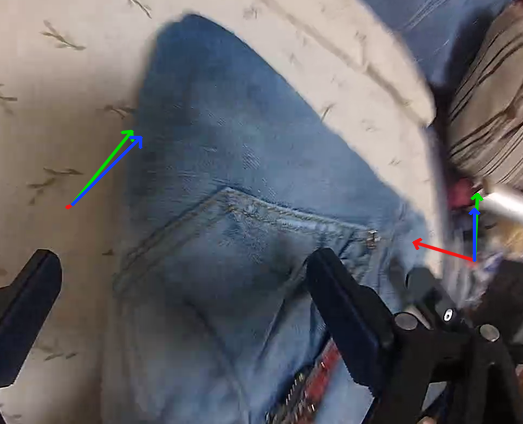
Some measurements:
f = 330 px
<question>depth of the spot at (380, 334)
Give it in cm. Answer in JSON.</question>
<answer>{"answer_cm": 8.1}</answer>
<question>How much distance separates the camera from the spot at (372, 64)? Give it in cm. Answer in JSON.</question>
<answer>{"answer_cm": 38.7}</answer>
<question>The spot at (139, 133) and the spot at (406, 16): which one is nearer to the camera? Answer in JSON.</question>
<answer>{"answer": "spot at (139, 133)"}</answer>
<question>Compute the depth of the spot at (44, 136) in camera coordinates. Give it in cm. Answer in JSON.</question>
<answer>{"answer_cm": 13.7}</answer>
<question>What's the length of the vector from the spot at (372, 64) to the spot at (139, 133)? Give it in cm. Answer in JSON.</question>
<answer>{"answer_cm": 34.0}</answer>
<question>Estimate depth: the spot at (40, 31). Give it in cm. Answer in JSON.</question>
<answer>{"answer_cm": 13.5}</answer>
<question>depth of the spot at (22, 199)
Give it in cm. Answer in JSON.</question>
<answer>{"answer_cm": 12.6}</answer>
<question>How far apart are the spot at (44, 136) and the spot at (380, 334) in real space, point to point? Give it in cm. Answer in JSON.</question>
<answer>{"answer_cm": 16.5}</answer>
